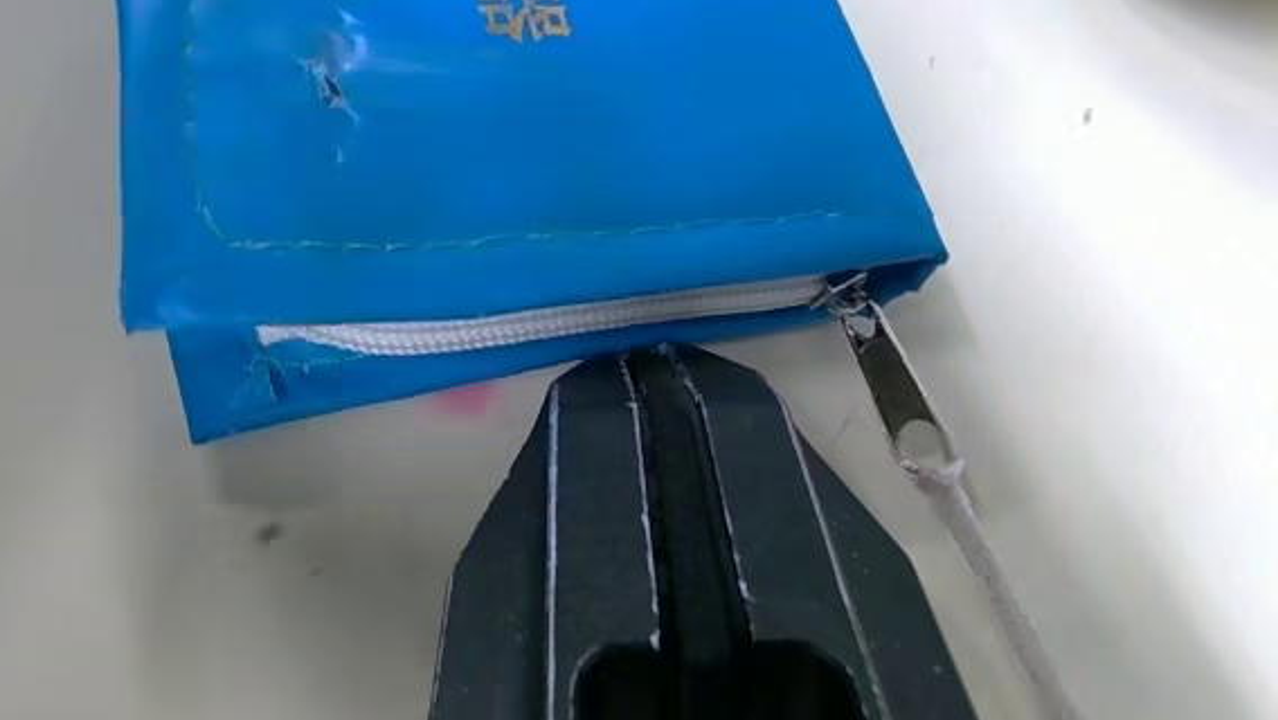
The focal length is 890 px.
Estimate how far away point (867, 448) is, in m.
0.099
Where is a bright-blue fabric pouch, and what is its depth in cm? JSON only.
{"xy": [484, 55], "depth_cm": 9.7}
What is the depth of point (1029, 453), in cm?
10.3
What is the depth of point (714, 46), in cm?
10.3
